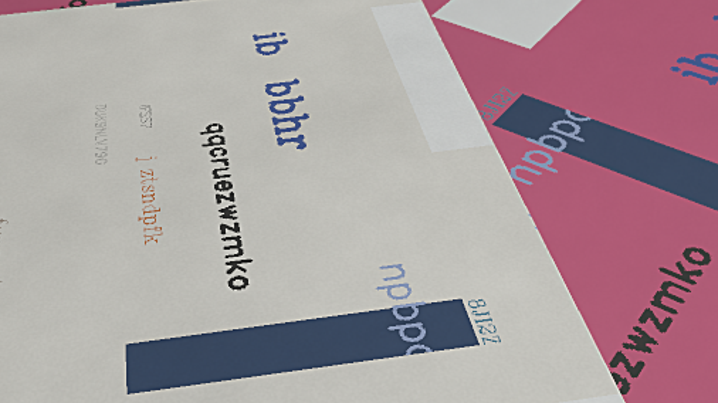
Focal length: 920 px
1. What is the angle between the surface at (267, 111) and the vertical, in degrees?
About 90°.
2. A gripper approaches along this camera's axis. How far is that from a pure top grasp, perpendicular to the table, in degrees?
About 49°.
